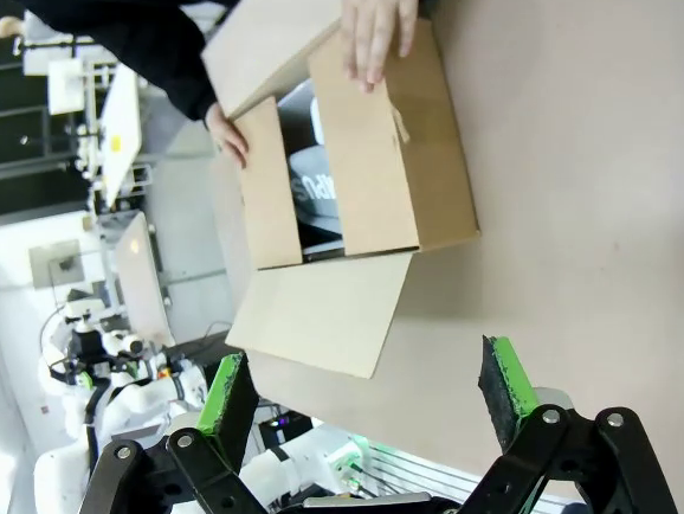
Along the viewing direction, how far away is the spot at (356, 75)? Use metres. 0.382 metres
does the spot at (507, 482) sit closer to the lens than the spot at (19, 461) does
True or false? true
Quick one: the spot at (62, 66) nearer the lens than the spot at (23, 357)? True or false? true
